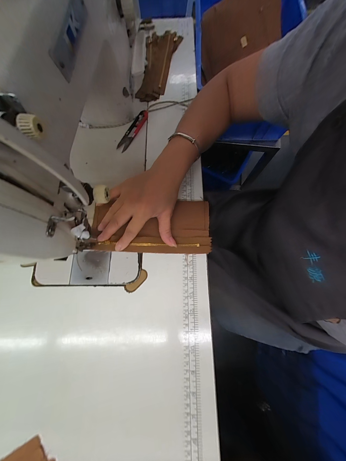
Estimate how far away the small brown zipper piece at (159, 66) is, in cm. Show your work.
Opposite edges: (167, 31), (142, 102)
Physical size ~ 18.2 cm
Size in pixels = sqrt((167 - 142)**2 + (102 - 31)**2) = 75 px
Focal length ~ 170 px
Distance = focal length * physical size / size in pixels = 170 * 18.2 / 75 = 41.3 cm
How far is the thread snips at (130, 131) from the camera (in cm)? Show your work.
Opposite edges: (148, 112), (121, 152)
Physical size ~ 10.3 cm
Size in pixels = sqrt((148 - 121)**2 + (152 - 112)**2) = 48 px
Distance = focal length * physical size / size in pixels = 170 * 10.3 / 48 = 36.5 cm
